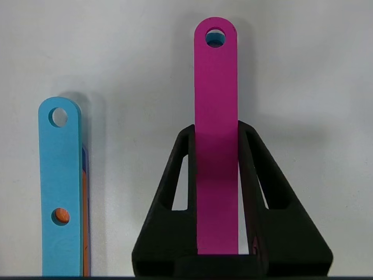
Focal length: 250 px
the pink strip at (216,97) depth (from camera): 114 millimeters
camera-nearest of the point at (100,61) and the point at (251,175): the point at (251,175)
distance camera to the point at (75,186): 127 millimeters
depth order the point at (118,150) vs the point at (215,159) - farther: the point at (118,150)
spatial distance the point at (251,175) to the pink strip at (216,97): 40 millimeters
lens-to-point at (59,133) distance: 125 millimeters
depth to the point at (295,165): 129 millimeters
